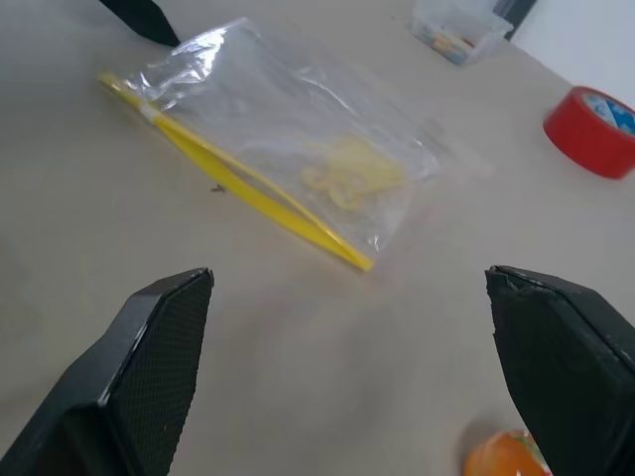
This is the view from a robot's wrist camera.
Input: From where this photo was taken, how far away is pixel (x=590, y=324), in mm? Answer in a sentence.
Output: In this image, the depth of pixel (x=590, y=324) is roughly 64 mm.
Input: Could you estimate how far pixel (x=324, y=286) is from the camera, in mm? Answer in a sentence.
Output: Pixel (x=324, y=286) sits 214 mm from the camera.
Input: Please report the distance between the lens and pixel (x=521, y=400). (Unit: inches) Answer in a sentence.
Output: Seen from the camera, pixel (x=521, y=400) lies at a depth of 3.2 in.
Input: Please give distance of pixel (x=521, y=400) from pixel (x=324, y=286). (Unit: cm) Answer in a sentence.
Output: Measured in 3D, the distance from pixel (x=521, y=400) to pixel (x=324, y=286) is 13.9 cm.
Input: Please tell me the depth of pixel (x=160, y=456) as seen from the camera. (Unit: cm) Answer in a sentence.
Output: The depth of pixel (x=160, y=456) is 6.7 cm.
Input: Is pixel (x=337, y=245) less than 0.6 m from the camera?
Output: Yes
